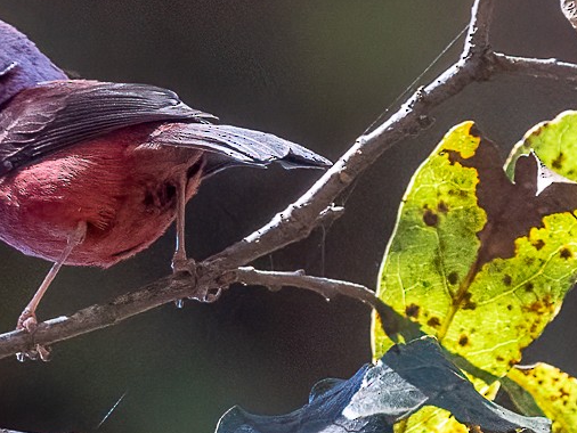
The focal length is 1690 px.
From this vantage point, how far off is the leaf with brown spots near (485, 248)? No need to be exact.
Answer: 16 inches
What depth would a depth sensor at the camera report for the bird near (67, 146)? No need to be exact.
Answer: 17 inches
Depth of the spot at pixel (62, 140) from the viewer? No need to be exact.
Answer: 17 inches
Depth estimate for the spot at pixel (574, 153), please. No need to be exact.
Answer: 16 inches
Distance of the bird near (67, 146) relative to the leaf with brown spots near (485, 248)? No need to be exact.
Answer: 4 inches
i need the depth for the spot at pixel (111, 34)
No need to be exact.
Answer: 18 inches
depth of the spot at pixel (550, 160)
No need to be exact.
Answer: 16 inches
